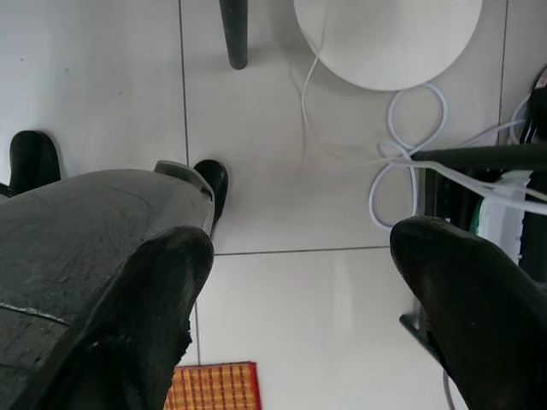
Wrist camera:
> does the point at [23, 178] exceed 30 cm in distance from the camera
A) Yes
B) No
A
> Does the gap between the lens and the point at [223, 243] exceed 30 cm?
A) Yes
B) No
A
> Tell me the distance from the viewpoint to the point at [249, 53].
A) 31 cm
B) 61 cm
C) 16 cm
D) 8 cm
B
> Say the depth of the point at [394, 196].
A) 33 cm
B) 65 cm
B
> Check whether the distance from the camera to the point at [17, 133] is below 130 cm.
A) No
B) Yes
B
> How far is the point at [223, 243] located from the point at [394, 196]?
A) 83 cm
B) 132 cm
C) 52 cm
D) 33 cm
D
